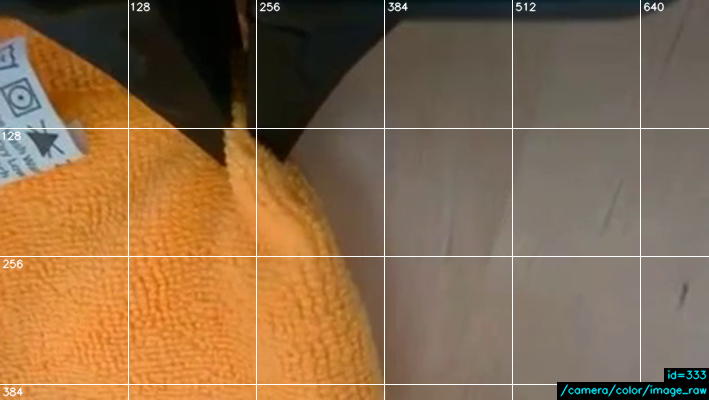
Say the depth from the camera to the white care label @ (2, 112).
around 10.5 cm

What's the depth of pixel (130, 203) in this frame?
around 11.4 cm

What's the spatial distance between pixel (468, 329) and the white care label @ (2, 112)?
around 9.7 cm

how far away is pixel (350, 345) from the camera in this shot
around 10.7 cm

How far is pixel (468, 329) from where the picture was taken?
around 11.1 cm

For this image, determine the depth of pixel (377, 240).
around 11.1 cm

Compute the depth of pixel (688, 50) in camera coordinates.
around 9.7 cm

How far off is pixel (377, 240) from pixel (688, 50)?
around 6.0 cm

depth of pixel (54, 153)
around 11.0 cm

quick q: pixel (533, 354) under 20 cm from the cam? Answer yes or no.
yes

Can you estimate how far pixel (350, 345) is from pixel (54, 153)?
around 6.8 cm

